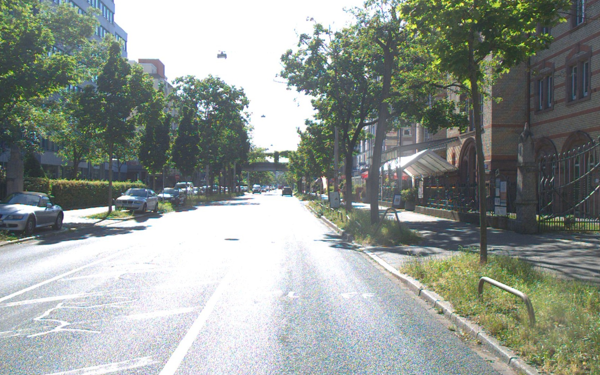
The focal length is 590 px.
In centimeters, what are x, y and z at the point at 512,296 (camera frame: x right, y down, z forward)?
(243, 119, 672)

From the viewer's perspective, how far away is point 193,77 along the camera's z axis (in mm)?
73421

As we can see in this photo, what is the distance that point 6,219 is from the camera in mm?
18556

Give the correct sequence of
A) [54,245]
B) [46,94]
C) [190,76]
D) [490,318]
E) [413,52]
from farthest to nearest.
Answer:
[190,76] > [413,52] > [46,94] > [54,245] > [490,318]

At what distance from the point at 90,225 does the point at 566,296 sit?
22131 mm

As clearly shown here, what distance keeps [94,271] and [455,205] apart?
17.5 metres

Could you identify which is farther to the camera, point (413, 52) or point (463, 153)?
point (463, 153)

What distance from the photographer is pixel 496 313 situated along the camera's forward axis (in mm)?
6412

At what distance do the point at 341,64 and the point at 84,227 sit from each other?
12771 millimetres

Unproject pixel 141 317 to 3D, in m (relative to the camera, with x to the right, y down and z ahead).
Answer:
(-1.84, 1.45, 6.87)

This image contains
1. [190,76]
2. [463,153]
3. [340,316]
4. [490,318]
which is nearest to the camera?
[490,318]

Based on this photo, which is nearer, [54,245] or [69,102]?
[54,245]

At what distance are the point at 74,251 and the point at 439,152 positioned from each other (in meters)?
35.9

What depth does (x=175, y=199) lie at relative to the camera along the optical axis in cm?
4578

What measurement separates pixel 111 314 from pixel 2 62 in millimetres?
12771

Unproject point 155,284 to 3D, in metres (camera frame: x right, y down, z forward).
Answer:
(-2.31, 1.48, 9.42)

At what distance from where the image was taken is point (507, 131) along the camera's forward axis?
3153 cm

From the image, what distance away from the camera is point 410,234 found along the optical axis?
17493 mm

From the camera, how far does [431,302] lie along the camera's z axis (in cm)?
828

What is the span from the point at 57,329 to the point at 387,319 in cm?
374

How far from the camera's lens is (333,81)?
26.2 metres

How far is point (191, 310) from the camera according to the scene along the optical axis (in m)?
7.39

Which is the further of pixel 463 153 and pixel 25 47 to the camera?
pixel 463 153
